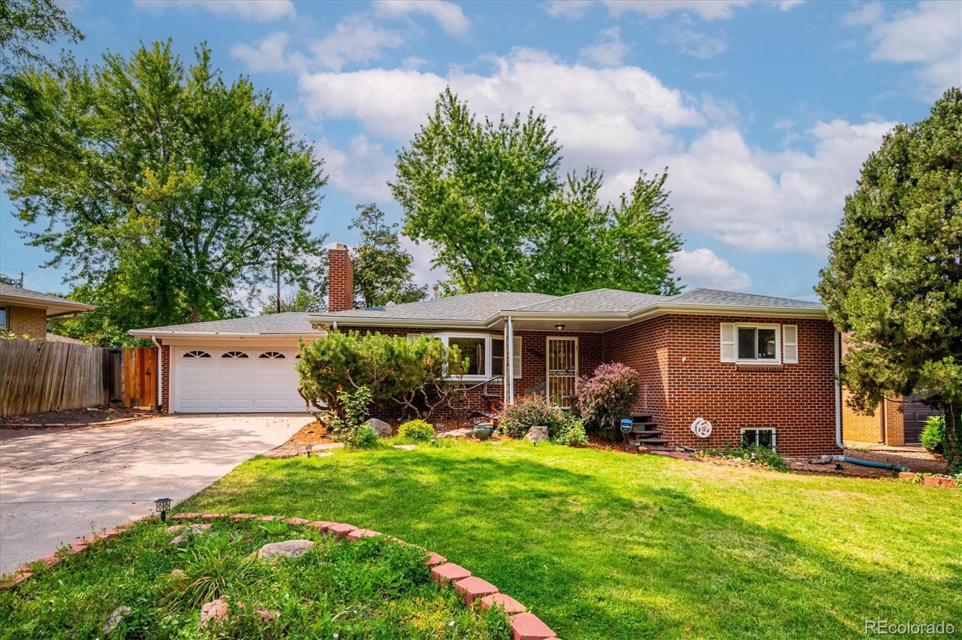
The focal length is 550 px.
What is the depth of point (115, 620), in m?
2.768
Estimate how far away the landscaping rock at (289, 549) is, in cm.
364.1
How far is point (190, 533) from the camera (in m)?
4.035
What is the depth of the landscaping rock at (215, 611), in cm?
281.1
